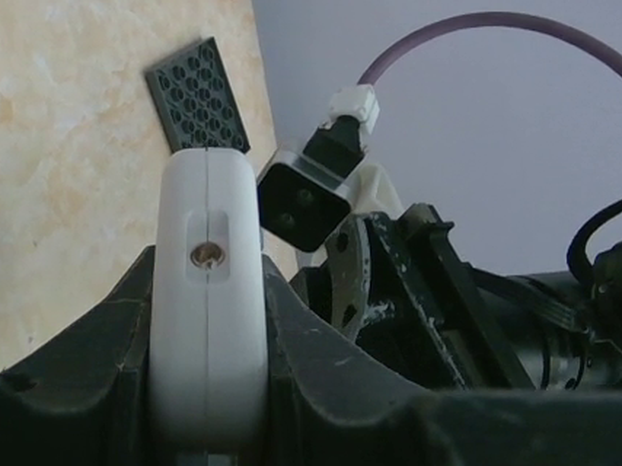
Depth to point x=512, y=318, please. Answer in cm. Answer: About 25.4 centimetres.
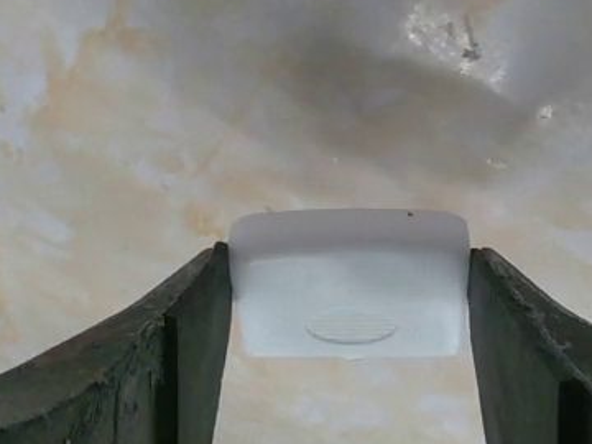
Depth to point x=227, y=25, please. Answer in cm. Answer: About 15.3 centimetres.
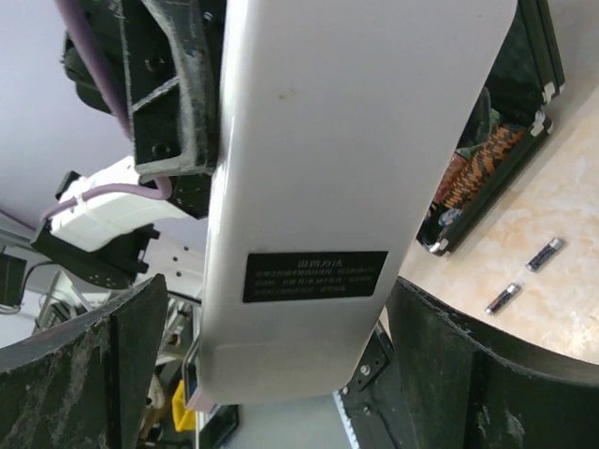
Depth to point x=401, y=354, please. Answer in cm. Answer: About 13.2 centimetres.
